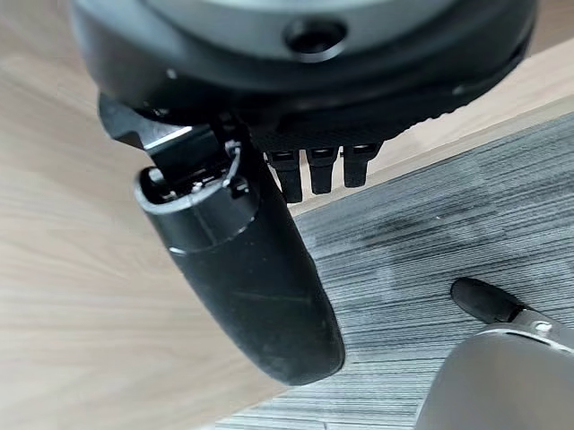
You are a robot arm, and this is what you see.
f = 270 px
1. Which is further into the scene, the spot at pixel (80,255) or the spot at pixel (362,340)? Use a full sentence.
Of the spot at pixel (80,255) and the spot at pixel (362,340), the more distant from the viewpoint is the spot at pixel (362,340).
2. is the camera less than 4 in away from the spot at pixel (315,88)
yes
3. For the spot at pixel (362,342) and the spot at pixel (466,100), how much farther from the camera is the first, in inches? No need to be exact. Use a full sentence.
Subtracting the depth of the spot at pixel (466,100) from that of the spot at pixel (362,342) gives 22 in.
